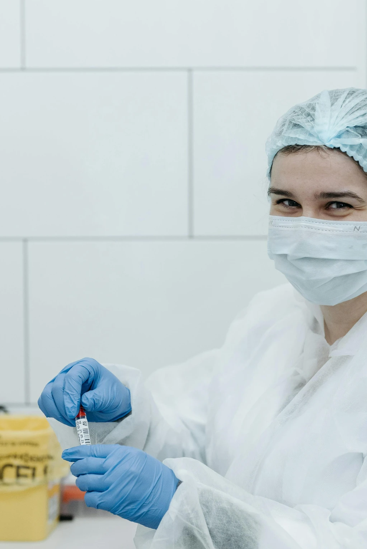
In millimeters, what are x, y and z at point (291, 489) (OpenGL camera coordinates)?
(153, -305, -1009)

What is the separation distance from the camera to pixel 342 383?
103 centimetres

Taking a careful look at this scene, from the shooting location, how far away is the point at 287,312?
1.34m

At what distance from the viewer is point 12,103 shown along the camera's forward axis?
166cm

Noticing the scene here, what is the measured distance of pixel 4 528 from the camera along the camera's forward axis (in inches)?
53.3

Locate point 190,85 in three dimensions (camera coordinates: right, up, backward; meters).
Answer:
(0.02, 0.42, -1.63)

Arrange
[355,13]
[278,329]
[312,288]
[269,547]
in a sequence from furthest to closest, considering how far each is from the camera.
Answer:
[355,13]
[278,329]
[312,288]
[269,547]

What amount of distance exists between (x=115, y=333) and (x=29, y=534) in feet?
1.60

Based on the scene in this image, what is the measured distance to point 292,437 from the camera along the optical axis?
1040mm

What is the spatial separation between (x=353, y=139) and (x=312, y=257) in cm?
17

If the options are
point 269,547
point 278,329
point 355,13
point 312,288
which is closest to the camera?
point 269,547

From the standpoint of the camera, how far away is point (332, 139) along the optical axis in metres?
1.04

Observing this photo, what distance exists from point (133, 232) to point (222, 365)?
46cm

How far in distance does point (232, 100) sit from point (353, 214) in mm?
670

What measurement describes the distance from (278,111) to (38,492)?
0.95 m

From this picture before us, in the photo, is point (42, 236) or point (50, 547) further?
point (42, 236)

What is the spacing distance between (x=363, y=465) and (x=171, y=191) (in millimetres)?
869

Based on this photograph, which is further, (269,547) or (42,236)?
(42,236)

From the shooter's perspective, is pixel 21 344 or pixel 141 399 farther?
pixel 21 344

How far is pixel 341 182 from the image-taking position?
3.41 ft

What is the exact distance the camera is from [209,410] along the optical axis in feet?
4.24

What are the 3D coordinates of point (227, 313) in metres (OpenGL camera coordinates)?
(0.10, -0.09, -1.65)

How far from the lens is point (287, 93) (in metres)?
1.62
